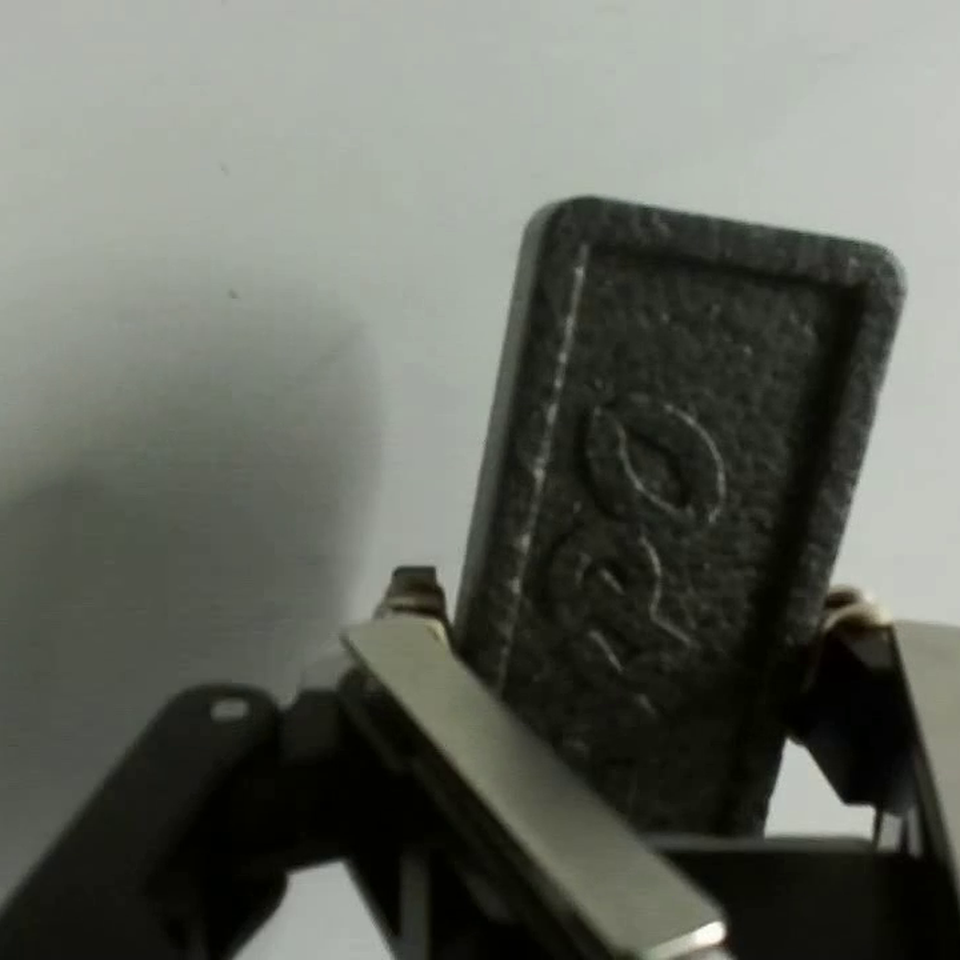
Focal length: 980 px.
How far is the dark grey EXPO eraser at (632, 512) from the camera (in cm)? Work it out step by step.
Real size ≈ 4.9 cm
Edges: (480, 483), (834, 551)
Size in pixels = √((834 - 480)² + (551 - 483)²) = 360 px
Distance = focal length × real size / size in pixels = 980 × 4.9 / 360 = 13.3 cm
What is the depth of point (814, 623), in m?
0.135
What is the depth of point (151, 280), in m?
0.186
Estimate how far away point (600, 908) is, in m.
0.073
